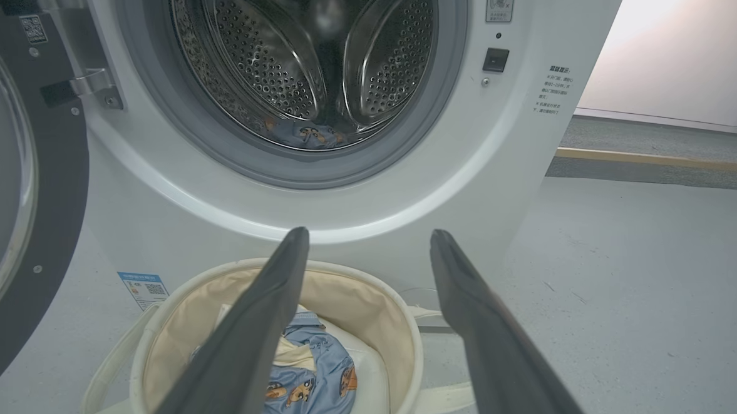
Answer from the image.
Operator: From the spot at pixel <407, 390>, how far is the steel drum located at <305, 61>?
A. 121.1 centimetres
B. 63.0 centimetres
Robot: B. 63.0 centimetres
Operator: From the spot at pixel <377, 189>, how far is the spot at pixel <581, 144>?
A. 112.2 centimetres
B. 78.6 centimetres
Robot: A. 112.2 centimetres
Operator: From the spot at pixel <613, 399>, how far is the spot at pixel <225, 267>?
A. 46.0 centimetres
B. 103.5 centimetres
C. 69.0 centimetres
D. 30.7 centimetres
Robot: C. 69.0 centimetres
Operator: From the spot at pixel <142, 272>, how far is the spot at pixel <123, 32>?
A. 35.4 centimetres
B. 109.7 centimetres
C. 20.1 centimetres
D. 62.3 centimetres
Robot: A. 35.4 centimetres
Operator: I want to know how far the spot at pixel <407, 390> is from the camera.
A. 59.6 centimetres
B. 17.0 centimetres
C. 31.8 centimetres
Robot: C. 31.8 centimetres
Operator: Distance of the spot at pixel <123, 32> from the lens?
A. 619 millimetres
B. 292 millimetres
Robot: B. 292 millimetres
